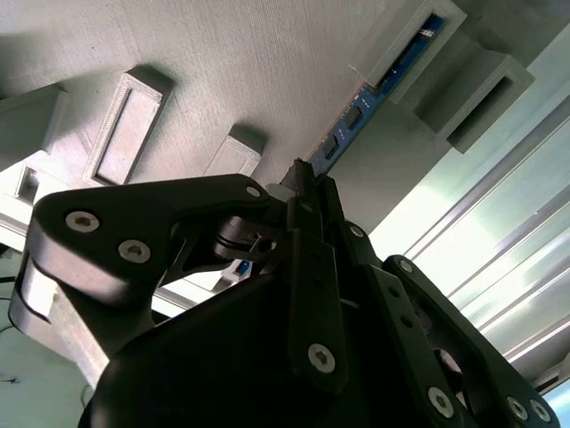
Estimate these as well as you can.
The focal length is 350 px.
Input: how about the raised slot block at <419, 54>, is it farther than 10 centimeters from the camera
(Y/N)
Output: Y
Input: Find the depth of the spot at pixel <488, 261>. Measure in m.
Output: I'd estimate 0.205 meters.
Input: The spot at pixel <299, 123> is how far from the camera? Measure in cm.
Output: Roughly 15.9 centimeters.
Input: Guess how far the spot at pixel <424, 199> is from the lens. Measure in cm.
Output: Roughly 18.3 centimeters from the viewpoint.
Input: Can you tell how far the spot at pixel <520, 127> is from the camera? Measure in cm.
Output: The depth is 16.3 centimeters.
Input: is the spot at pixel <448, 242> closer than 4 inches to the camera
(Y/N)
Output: N
